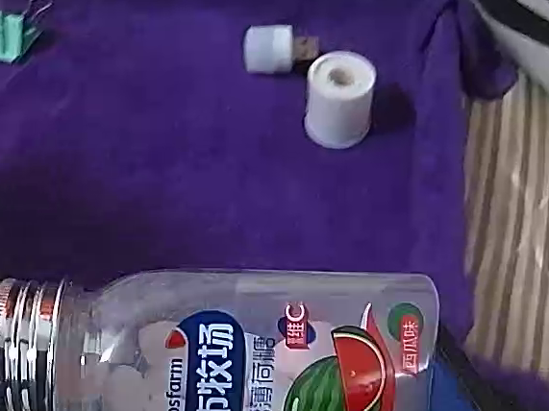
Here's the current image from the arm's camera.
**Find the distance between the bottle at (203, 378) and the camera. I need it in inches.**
I'd estimate 3.6 inches.

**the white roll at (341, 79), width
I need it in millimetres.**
My estimate is 27 millimetres.

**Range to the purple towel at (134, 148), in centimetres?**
Depth: 27.2 centimetres.

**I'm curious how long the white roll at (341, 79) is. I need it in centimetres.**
Roughly 4.3 centimetres at its longest.

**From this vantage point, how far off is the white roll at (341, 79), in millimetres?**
251 millimetres, roughly.

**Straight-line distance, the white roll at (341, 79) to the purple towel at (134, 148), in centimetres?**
I get 9.9 centimetres.

